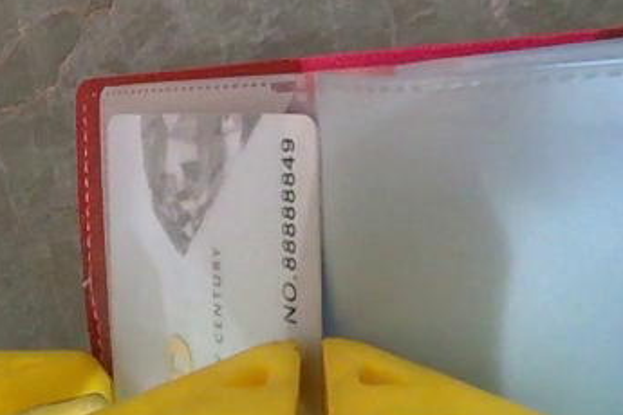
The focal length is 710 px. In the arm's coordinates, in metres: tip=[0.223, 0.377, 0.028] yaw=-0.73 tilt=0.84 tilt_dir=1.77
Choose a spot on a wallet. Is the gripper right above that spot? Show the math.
Wallet: pixel (618, 228)
Going straight down, the gripper lands at: (370, 353)
Gap right in the picture ≈ 0.038 m
Gap up in the picture ≈ 0.023 m
Picture right, in the arm's axes = (cos(yaw), sin(yaw)) = (cos(-0.73), sin(-0.73)) = (0.745, -0.667)
Picture up, in the arm's axes = (-sin(yaw), cos(yaw)) = (0.667, 0.745)
Move = gap right * picture right + gap up * picture up = 0.038 * (0.745, -0.667) + 0.023 * (0.667, 0.745) = (0.044, -0.008) m
Goal = tip + move = (0.223, 0.377) + (0.044, -0.008) = (0.267, 0.369) m
Length of the move = sqrt(0.044^2 + (-0.008)^2) = 0.045 m
Lined up (within 0.02 m)? 0.045 >= 0.02, so no
